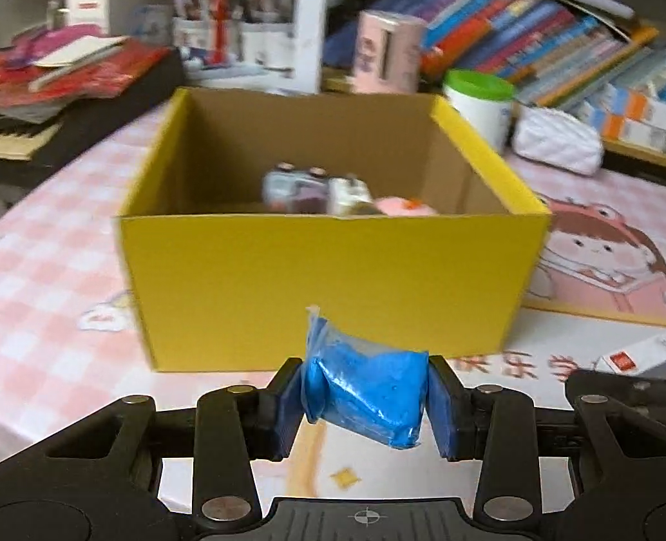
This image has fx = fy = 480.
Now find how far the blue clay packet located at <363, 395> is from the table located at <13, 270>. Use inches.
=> Roughly 14.4 inches
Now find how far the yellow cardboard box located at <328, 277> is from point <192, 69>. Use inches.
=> Roughly 26.5 inches
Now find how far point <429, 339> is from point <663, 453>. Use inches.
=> Roughly 9.3 inches
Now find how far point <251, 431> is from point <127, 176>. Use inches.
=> Roughly 18.4 inches
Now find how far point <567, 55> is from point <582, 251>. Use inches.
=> Roughly 15.2 inches
